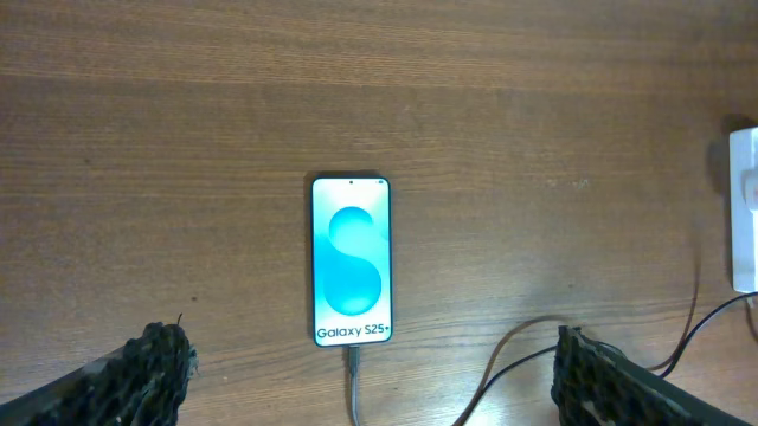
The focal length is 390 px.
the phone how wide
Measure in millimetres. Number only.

74

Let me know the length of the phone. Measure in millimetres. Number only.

156

